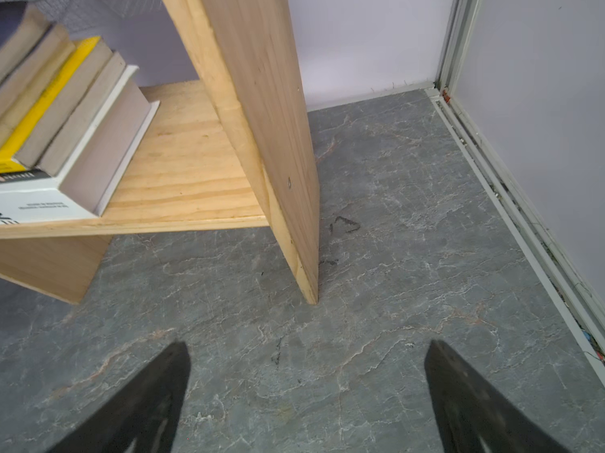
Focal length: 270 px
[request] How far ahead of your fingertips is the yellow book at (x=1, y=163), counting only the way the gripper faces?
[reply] 0.126 meters.
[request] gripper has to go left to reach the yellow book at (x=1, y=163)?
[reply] Yes.
